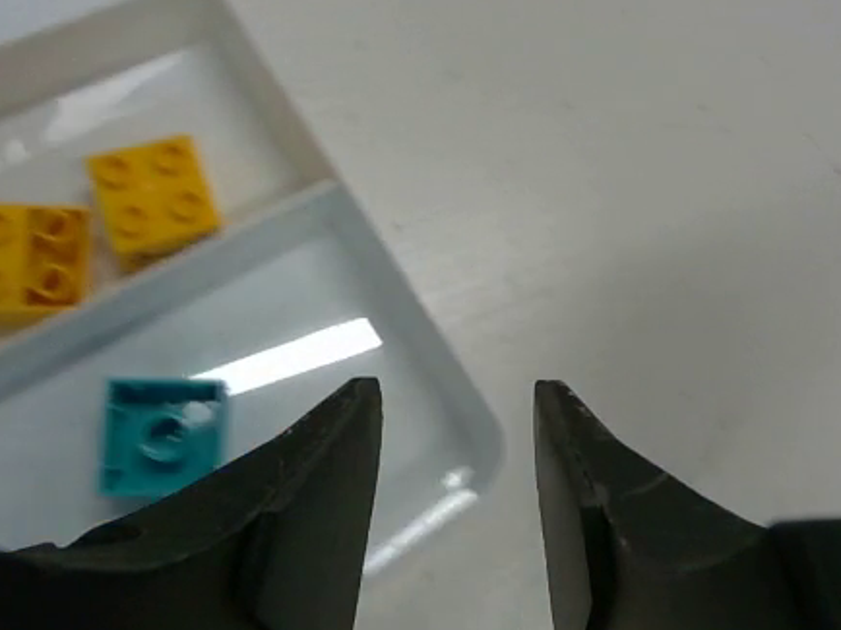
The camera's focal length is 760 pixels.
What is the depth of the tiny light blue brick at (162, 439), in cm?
19.7
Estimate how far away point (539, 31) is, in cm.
30.0
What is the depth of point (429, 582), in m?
0.24
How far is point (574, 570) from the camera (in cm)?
8.8
